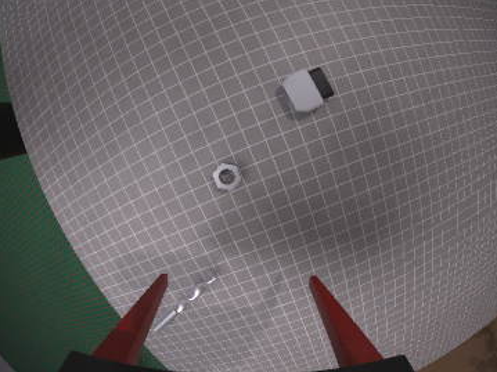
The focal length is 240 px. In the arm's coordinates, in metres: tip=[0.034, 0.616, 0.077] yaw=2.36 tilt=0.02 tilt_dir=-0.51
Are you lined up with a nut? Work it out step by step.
Nut: at (223, 184)
Spot straight below the gripper: (240, 247)
Error right in the picture ≈ -0.010 m
Error up in the picture ≈ 0.049 m
Picture right, in the arm's axes = (cos(yaw), sin(yaw)) = (cos(2.36), sin(2.36)) = (-0.710, 0.704)
Picture up, in the arm's axes = (-sin(yaw), cos(yaw)) = (-0.704, -0.710)
Move = error right * picture right + error up * picture up = -0.010 * (-0.710, 0.704) + 0.049 * (-0.704, -0.710) = (-0.027, -0.042) m
Goal = tip + move = (0.034, 0.616) + (-0.027, -0.042) = (0.007, 0.574) m
Distance to move = sqrt((-0.027)^2 + (-0.042)^2) = 0.050 m
Lined up (within 0.02 m)? 0.050 >= 0.02, so no
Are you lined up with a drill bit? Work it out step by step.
Drill bit: at (183, 303)
Spot straight below the gripper: (240, 247)
Error right in the picture ≈ -0.045 m
Error up in the picture ≈ -0.051 m
Picture right, in the arm's axes = (cos(yaw), sin(yaw)) = (cos(2.36), sin(2.36)) = (-0.710, 0.704)
Picture up, in the arm's axes = (-sin(yaw), cos(yaw)) = (-0.704, -0.710)
Move = error right * picture right + error up * picture up = -0.045 * (-0.710, 0.704) + (-0.051) * (-0.704, -0.710) = (0.068, 0.005) m
Goal = tip + move = (0.034, 0.616) + (0.068, 0.005) = (0.102, 0.621) m
Distance to move = sqrt(0.068^2 + 0.005^2) = 0.068 m
Lined up (within 0.02 m)? 0.068 >= 0.02, so no
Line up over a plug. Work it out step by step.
Plug: at (306, 90)
Spot straight below the gripper: (240, 247)
Error right in the picture ≈ 0.039 m
Error up in the picture ≈ 0.110 m
Picture right, in the arm's axes = (cos(yaw), sin(yaw)) = (cos(2.36), sin(2.36)) = (-0.710, 0.704)
Picture up, in the arm's axes = (-sin(yaw), cos(yaw)) = (-0.704, -0.710)
Move = error right * picture right + error up * picture up = 0.039 * (-0.710, 0.704) + 0.110 * (-0.704, -0.710) = (-0.105, -0.051) m
Goal = tip + move = (0.034, 0.616) + (-0.105, -0.051) = (-0.071, 0.565) m
Distance to move = sqrt((-0.105)^2 + (-0.051)^2) = 0.117 m
Lined up already (within 0.02 m)? 0.117 >= 0.02, so no
